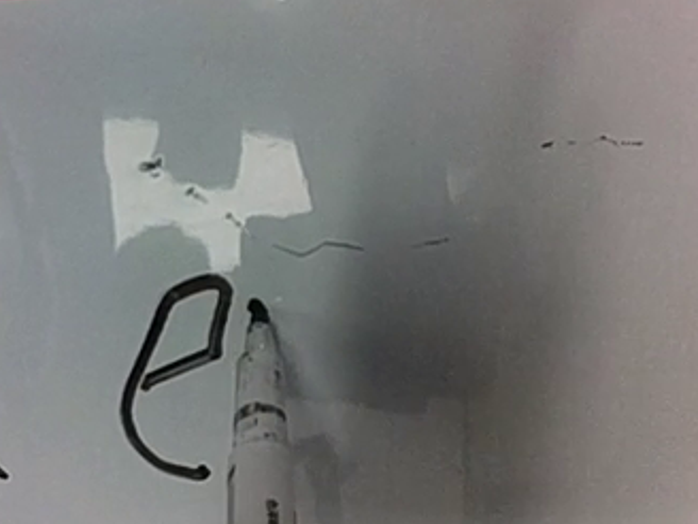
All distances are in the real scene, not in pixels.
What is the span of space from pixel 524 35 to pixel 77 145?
86 mm

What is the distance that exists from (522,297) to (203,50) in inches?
2.94

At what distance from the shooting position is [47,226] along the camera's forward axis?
5.37 inches

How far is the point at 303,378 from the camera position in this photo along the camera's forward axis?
0.465ft

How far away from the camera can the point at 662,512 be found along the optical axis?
148mm

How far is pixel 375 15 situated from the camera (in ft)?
0.406

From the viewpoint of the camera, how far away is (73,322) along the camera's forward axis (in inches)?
5.57

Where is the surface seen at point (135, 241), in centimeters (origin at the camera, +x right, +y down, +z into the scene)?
(-4.1, -0.4, 13.6)

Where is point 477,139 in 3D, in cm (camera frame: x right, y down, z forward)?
(2.3, -2.2, 12.9)

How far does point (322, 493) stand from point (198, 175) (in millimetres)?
70

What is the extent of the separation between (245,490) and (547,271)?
0.229ft

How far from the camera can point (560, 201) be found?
13.2 cm

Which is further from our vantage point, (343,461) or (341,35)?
(343,461)

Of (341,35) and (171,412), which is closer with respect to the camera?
(341,35)

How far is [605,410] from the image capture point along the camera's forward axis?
142 millimetres

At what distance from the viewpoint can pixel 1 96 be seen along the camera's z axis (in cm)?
13.0

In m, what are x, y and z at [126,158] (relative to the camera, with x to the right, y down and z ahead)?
(-0.042, -0.019, 0.132)

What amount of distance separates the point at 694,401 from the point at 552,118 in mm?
67

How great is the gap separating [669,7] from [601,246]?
1.82 inches

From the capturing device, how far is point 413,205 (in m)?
0.133
